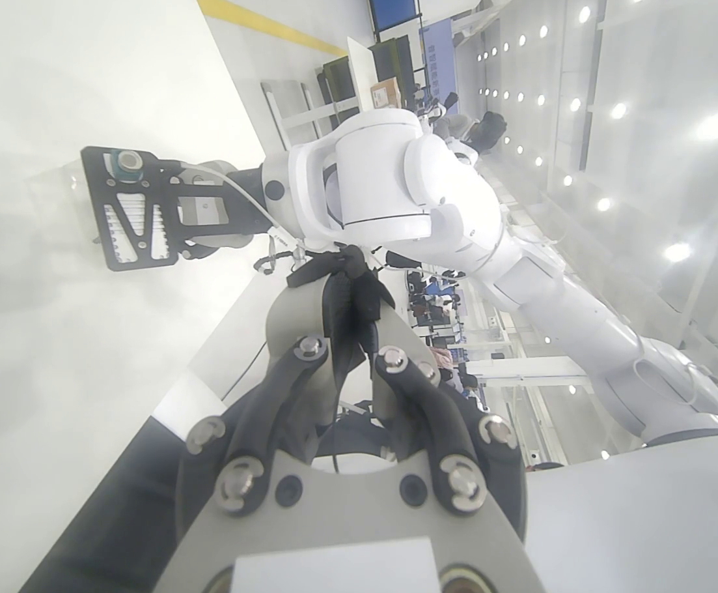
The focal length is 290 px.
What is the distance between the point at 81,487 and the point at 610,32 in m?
6.409

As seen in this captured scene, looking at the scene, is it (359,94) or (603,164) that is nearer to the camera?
(359,94)

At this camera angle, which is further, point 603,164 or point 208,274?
point 603,164

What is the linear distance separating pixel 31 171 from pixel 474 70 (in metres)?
7.282

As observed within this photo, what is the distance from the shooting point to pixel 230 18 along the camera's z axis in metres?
1.531

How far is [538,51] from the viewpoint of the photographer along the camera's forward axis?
4987 mm

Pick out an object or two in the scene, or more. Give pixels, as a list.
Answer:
- zip tie (338, 270)

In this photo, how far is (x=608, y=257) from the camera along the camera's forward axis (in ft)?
14.846

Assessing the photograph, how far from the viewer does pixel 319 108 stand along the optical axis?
187.5 cm

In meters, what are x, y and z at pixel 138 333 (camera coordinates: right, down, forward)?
(-0.220, 0.036, 0.292)

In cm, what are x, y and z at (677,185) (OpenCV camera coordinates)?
(391.3, -137.0, 350.7)

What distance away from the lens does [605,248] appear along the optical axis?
4.600m

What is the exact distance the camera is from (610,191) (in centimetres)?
434.3

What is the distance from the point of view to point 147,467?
58.0cm

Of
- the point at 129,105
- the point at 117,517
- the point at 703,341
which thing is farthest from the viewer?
the point at 703,341

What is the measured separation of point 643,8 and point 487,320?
14.796 ft

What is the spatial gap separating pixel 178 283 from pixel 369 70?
7.259ft

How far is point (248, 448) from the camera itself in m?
0.068
